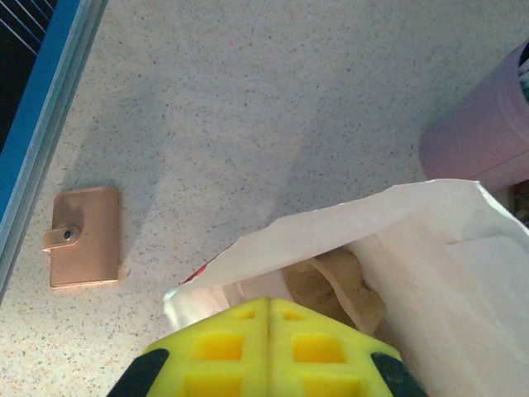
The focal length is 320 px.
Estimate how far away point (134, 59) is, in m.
0.423
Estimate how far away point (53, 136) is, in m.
0.400
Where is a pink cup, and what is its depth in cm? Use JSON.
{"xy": [480, 141], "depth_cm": 28.3}
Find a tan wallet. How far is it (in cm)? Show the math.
Location: (81, 243)
Edges: (80, 190), (82, 284)
Size in the image = √((82 - 80)² + (284 - 190)²) = 94 px
Physical size ≈ 10.4 cm
Distance = focal length · physical size / size in the image = 320 · 10.4 / 94 = 35.4 cm
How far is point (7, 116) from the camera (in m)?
0.406
